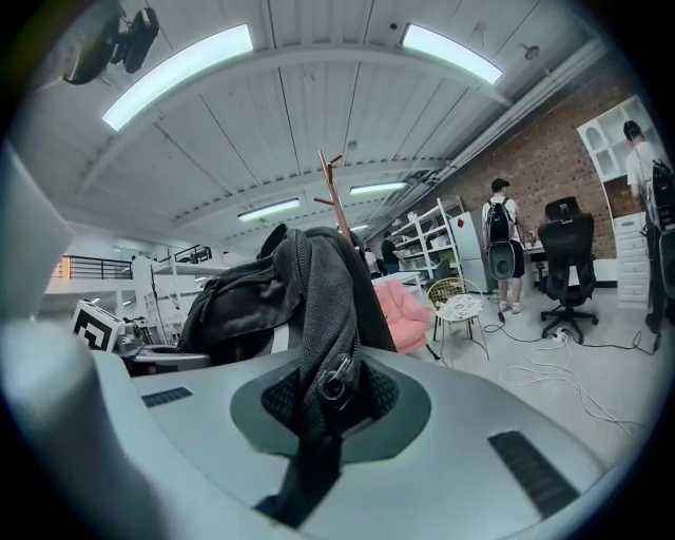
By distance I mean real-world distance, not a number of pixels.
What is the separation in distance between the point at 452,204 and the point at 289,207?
11.813 ft

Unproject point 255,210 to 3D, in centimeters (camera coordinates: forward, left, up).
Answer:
(272.7, 154.3, 109.0)

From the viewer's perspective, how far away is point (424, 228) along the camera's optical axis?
4.41 meters

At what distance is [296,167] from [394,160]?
193.6cm

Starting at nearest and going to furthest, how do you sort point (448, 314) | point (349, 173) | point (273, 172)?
point (448, 314) < point (273, 172) < point (349, 173)

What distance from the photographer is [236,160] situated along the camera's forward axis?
1.77 meters

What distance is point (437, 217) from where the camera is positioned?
3.79 metres

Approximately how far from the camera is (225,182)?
6.898 ft

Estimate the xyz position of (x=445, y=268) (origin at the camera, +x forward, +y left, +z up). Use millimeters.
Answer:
(2783, -2129, -10)

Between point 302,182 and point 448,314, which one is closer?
point 448,314

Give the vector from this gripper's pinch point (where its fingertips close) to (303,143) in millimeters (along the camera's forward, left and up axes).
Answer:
(1779, 473, 1800)

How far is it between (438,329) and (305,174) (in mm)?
3289

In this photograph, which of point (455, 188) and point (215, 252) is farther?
point (215, 252)

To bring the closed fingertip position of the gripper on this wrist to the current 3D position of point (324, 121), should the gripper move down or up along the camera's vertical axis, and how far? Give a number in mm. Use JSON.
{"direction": "up", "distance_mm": 1894}

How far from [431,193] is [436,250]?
159.8 centimetres

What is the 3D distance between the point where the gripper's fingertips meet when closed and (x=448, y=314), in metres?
1.58

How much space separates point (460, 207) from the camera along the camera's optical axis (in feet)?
9.75

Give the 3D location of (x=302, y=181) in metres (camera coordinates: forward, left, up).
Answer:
(2.603, 0.627, 1.535)

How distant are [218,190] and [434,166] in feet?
14.19

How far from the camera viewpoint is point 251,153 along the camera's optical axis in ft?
5.73

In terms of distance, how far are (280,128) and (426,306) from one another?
2.59 m

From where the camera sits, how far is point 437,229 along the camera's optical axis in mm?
3346

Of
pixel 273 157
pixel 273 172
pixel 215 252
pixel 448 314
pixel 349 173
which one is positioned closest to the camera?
pixel 448 314

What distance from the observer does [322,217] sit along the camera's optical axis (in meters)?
4.88

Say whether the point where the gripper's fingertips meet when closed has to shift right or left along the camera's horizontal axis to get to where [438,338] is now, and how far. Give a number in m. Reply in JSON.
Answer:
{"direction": "right", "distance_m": 1.282}

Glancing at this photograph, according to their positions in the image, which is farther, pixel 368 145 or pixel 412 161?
pixel 412 161

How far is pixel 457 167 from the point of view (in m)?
2.49
